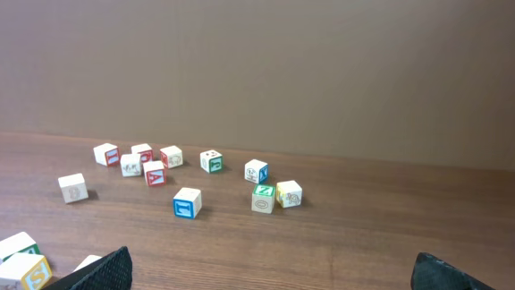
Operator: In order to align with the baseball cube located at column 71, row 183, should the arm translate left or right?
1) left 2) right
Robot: 1
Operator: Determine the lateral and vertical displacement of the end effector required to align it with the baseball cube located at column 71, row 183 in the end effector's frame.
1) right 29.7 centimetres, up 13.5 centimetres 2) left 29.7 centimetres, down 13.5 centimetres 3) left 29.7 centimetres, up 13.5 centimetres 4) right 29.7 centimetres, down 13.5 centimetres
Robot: 2
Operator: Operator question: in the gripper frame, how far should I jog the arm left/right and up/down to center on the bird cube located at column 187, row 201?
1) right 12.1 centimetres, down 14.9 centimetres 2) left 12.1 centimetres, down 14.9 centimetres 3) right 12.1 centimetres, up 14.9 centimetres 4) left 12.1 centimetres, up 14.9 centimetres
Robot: 2
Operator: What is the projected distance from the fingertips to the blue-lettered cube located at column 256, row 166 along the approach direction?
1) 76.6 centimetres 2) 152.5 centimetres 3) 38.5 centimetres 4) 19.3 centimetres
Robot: 3
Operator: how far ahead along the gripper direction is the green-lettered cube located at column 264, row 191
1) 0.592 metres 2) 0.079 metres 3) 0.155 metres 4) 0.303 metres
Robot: 4
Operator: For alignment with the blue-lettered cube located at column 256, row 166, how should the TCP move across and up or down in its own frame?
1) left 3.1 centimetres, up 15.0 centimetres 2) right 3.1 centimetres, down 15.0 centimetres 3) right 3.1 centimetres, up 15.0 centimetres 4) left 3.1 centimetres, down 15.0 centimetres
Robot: 4
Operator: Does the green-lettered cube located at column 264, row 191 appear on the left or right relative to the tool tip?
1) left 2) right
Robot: 1
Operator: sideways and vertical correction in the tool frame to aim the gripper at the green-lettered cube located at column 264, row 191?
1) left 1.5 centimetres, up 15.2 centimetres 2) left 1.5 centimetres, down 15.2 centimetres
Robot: 2
